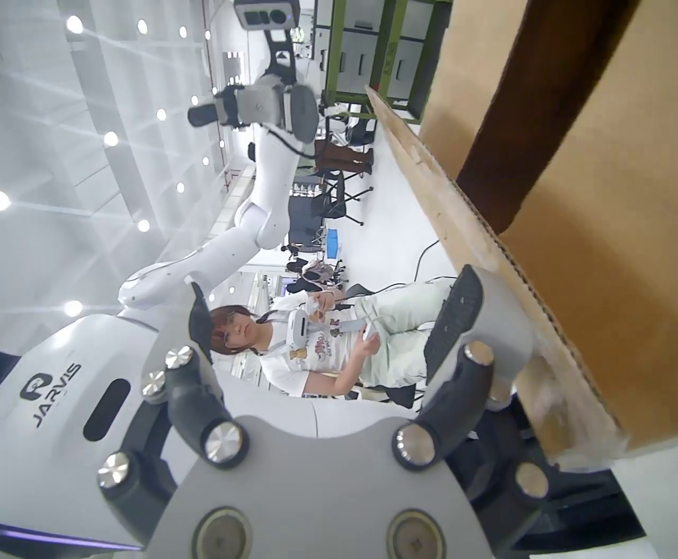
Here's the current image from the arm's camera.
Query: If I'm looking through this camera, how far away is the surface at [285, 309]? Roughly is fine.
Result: 1.1m
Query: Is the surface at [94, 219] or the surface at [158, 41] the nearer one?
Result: the surface at [94, 219]
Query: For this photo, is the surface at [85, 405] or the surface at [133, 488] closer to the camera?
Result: the surface at [133, 488]
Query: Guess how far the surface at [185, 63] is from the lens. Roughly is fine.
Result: 4.8m
